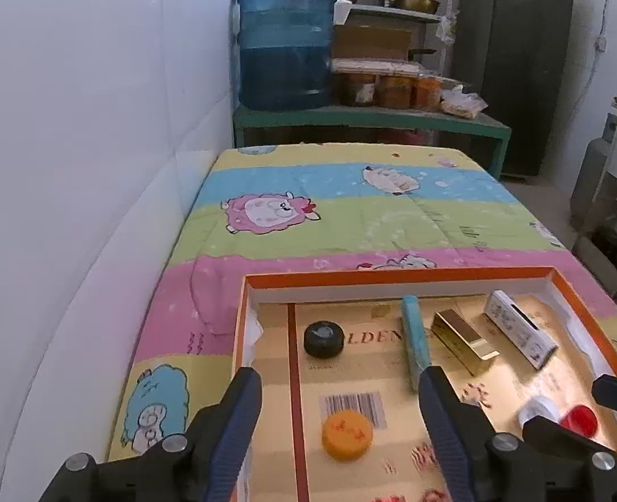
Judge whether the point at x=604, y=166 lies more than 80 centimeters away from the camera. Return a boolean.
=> True
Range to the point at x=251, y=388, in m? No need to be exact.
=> The point at x=251, y=388 sits about 0.11 meters away.
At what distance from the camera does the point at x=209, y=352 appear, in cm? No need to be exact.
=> About 25 centimeters.
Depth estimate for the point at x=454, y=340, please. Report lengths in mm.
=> 242 millimeters from the camera.
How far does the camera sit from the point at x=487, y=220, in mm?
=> Estimated at 429 millimeters.
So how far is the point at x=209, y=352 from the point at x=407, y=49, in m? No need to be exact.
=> approx 1.05 meters
